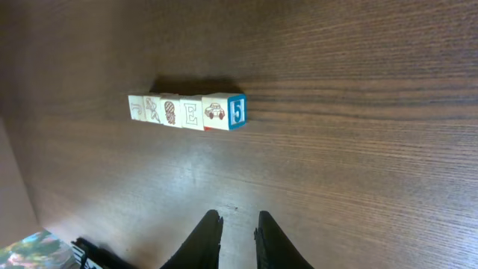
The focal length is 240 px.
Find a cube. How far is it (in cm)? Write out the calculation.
Location: (225, 107)
Edge pixels: (203, 111), (246, 111)
Apparent span = 246 - 203 = 43 px
Physical span ≈ 4.1 cm
Depth = focal length * physical span / apparent span = 240 * 4.1 / 43 = 22.9 cm
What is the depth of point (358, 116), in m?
0.184
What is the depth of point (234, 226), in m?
0.291
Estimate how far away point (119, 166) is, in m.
0.412
